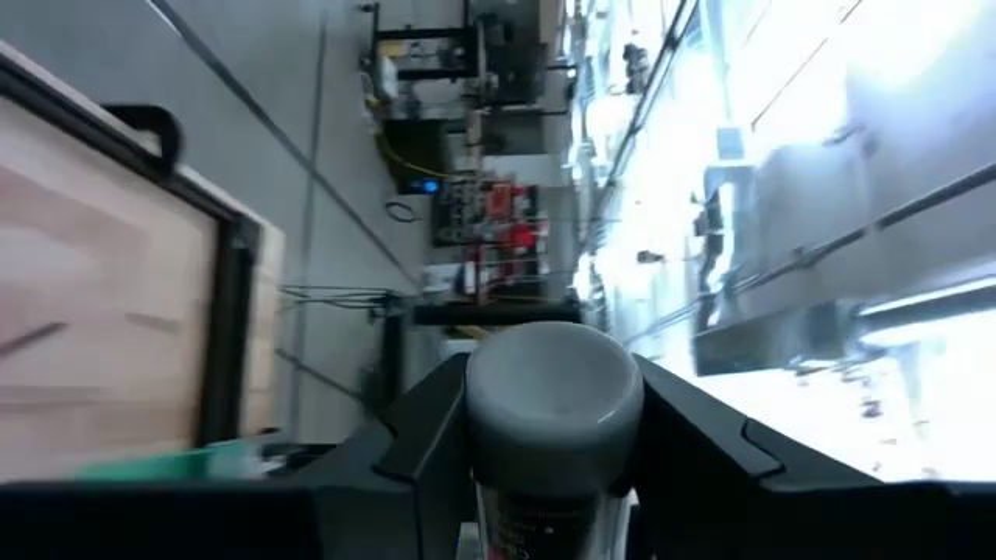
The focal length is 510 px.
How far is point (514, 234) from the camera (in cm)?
604.7
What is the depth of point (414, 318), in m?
1.20
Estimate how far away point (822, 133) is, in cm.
325.3
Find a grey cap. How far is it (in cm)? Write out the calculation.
Location: (554, 380)
Opposite edges: (554, 322), (554, 495)
Span in pixels = 495 - 322 = 173 px
Real span ≈ 3.1 cm
Depth = focal length · real span / span in pixels = 510 · 3.1 / 173 = 9.1 cm
